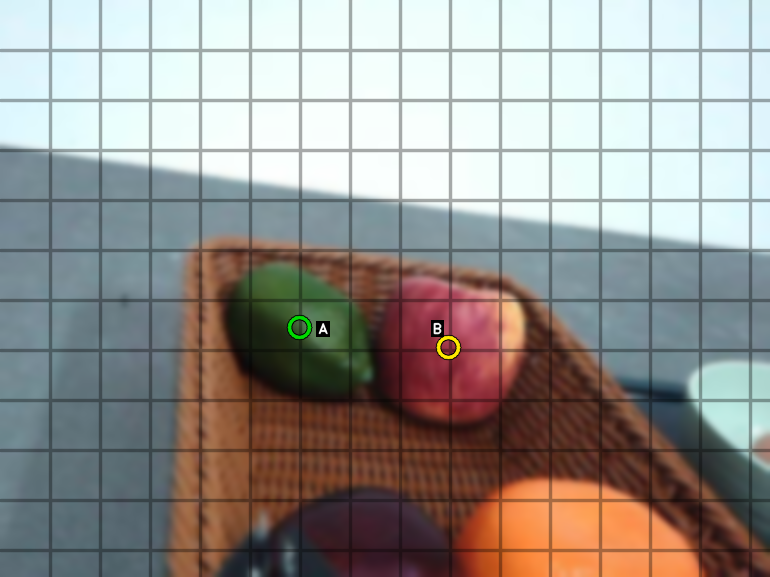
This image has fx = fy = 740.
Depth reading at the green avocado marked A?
Approximately 0.353 meters.
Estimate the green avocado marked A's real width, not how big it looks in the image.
Approximately 0.058 meters.
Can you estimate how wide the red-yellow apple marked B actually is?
Approximately 0.067 meters.
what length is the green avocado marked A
Approximately 0.082 meters.
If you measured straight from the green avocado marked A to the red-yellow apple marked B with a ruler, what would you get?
Approximately 0.070 meters.
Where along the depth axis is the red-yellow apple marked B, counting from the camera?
Approximately 0.341 meters.
